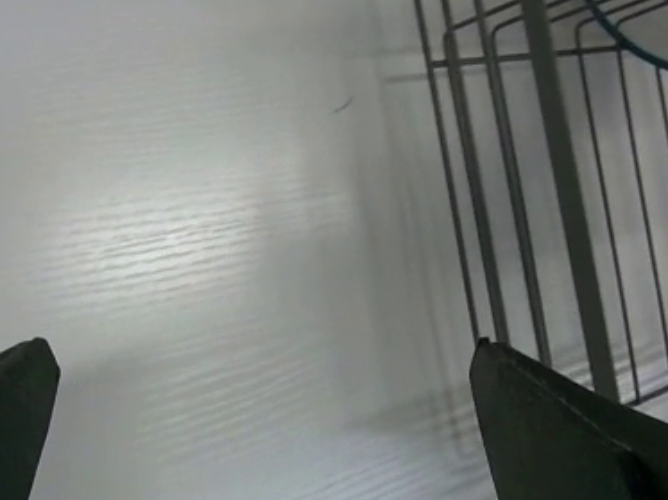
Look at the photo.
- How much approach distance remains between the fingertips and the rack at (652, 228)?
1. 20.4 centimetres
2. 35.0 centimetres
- 1
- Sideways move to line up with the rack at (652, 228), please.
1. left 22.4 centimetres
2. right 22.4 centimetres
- 2
